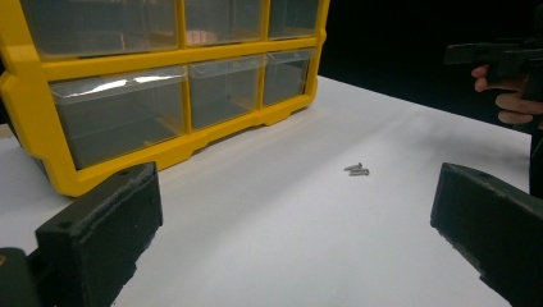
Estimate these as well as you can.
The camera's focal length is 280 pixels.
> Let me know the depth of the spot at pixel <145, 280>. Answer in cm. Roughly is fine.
19
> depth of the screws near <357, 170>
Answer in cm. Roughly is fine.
34
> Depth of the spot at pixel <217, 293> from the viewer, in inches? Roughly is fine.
7
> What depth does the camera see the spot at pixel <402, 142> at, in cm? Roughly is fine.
41
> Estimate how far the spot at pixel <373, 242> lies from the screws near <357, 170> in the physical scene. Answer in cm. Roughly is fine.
11
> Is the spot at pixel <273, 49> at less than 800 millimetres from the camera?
yep
